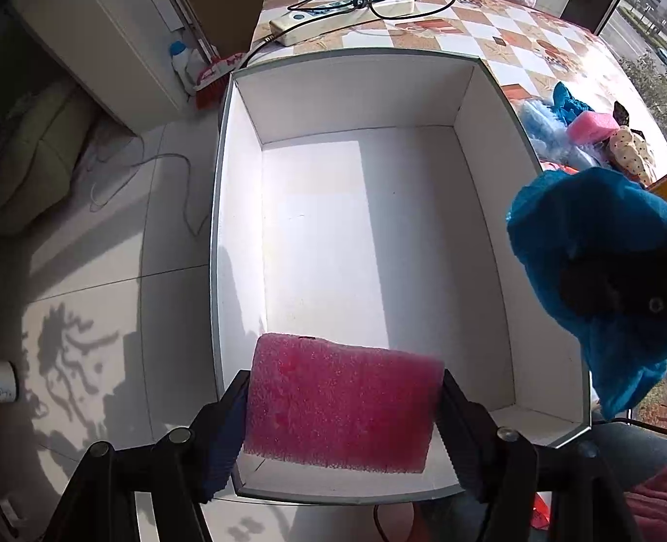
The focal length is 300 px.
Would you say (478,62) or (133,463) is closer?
(133,463)

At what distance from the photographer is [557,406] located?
143 millimetres

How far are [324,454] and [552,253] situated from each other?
10.3cm

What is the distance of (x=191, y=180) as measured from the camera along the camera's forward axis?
937 millimetres

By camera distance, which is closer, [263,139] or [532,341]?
[532,341]

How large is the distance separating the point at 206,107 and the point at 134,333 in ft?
2.774

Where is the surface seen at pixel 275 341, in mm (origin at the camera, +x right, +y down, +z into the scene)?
(-21, 25, 105)

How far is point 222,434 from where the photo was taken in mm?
74

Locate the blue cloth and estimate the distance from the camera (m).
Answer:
(552, 230), 0.074 m

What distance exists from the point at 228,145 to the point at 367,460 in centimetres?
19.6

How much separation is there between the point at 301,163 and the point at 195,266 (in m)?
0.711

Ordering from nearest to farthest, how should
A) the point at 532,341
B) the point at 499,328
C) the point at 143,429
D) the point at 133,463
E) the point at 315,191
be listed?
1. the point at 133,463
2. the point at 532,341
3. the point at 499,328
4. the point at 315,191
5. the point at 143,429

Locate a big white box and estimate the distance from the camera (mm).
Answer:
[481,127], 215 mm

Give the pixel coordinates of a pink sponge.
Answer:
(341, 399)

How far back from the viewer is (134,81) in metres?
0.755

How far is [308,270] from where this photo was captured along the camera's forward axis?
0.808 ft

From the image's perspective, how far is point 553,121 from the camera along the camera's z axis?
9.10 inches

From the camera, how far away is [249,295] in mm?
205

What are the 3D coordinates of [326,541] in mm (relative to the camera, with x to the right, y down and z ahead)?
(-29, 814, 635)

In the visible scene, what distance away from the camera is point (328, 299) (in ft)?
0.784
